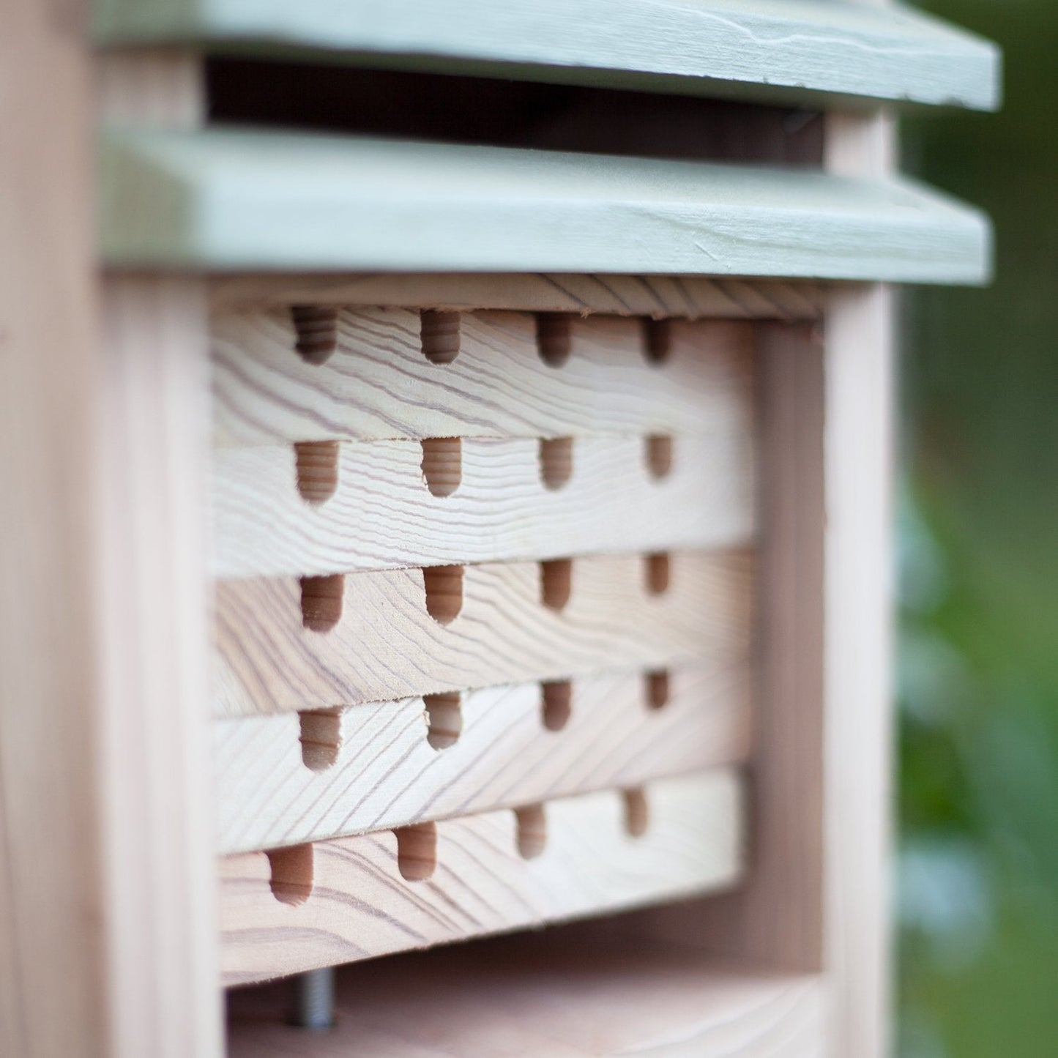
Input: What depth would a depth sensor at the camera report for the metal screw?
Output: Approximately 41.4 centimeters.
